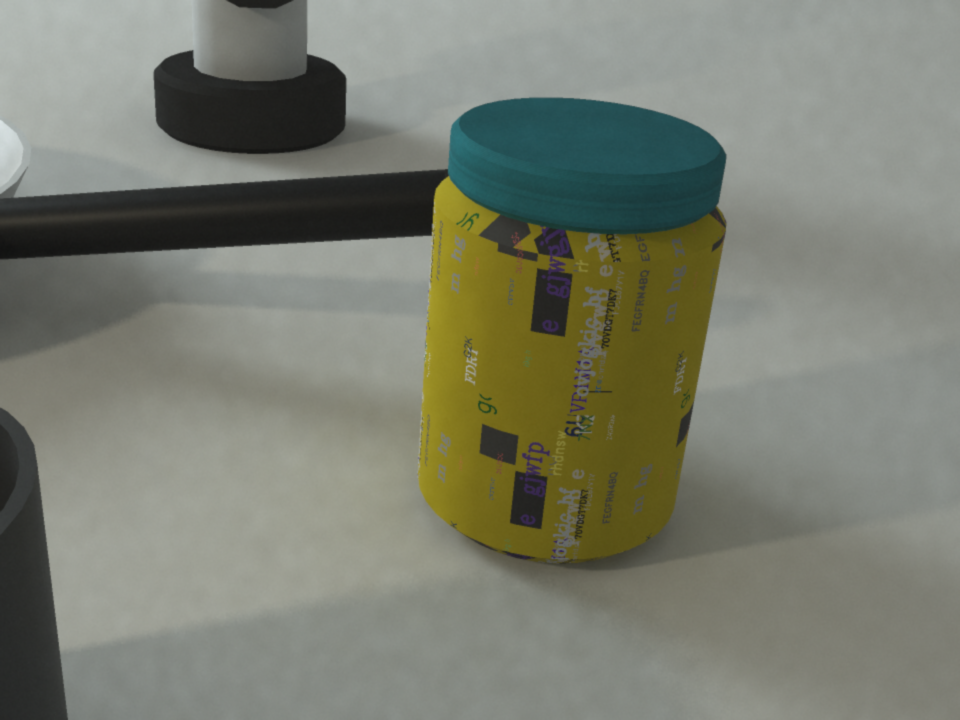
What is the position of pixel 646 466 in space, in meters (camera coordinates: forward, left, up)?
(0.307, -0.045, -0.029)

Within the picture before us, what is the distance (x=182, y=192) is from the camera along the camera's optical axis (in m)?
0.40

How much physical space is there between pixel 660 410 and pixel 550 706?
0.265 feet

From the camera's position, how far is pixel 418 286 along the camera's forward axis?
48.2cm

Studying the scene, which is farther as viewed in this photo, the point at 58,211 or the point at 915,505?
the point at 58,211

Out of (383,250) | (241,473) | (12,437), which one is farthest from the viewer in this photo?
(383,250)

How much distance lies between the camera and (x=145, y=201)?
39.5 cm

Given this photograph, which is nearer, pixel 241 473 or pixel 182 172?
pixel 241 473

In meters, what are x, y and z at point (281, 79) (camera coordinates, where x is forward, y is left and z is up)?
(0.629, 0.109, 0.154)

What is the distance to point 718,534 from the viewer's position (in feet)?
1.11

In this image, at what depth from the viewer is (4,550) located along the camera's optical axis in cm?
18.8

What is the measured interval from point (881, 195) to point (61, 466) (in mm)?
476

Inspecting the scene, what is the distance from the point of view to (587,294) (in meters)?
0.28

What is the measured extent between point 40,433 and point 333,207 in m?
0.12

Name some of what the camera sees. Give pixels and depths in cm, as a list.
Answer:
- jar (566, 323): 28.0 cm

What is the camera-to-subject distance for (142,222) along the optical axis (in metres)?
0.39

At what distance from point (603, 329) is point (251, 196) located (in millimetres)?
159

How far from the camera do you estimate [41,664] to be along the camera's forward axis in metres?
0.21
